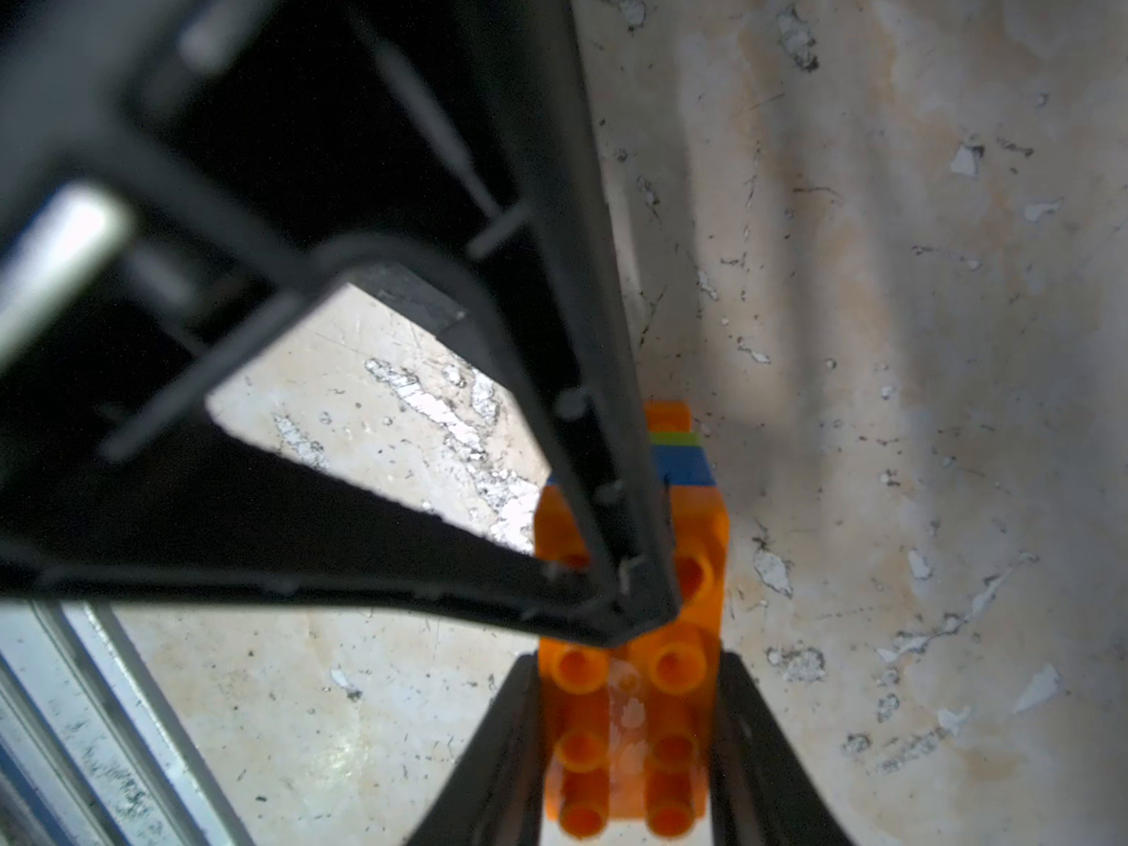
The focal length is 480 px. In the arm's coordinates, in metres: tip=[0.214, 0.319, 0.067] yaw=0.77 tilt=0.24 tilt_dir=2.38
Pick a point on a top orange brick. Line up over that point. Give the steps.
Top orange brick: pixel (678, 664)
Going straight down, the gripper lands at: (613, 681)
Error right in the picture ≈ 0.011 m
Error up in the picture ≈ 0.014 m
Picture right, in the arm's axes = (cos(yaw), sin(yaw)) = (cos(0.77), sin(0.77)) = (0.718, 0.696)
Picture up, in the arm's axes = (-sin(yaw), cos(yaw)) = (-0.696, 0.718)
Move = error right × picture right + error up × picture up = 0.011 × (0.718, 0.696) + 0.014 × (-0.696, 0.718) = (-0.002, 0.018) m
New position = tip + move = (0.214, 0.319) + (-0.002, 0.018) = (0.212, 0.337) m
Length of the move = √((-0.002)² + 0.018²) = 0.018 m
Lined up already (within 0.02 m)? 0.018 < 0.02, so yes
